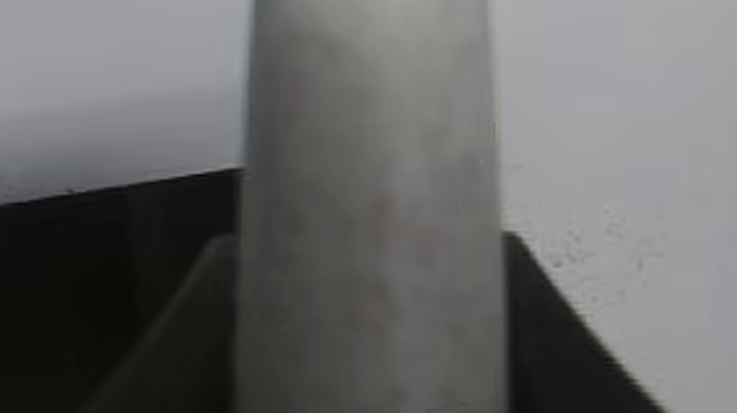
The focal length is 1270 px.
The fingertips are 165 millimetres off the tabletop.
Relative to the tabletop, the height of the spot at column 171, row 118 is 0 millimetres.
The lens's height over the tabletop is 279 millimetres.
